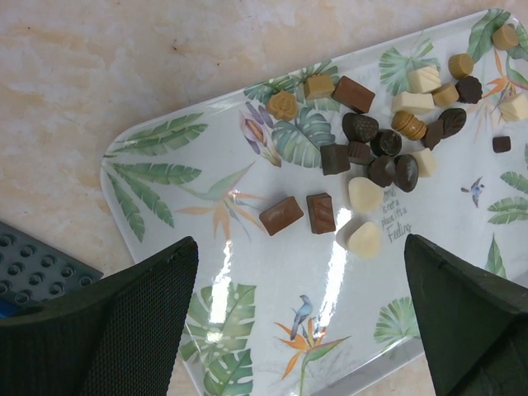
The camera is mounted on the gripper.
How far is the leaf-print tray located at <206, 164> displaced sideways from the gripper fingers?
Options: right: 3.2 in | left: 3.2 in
left: 3.2 in

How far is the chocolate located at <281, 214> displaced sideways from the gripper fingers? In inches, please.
left: 0.7 in

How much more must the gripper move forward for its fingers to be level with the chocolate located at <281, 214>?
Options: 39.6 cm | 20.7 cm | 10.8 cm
10.8 cm

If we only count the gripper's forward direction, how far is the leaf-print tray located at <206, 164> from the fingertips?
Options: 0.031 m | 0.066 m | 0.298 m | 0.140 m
0.140 m

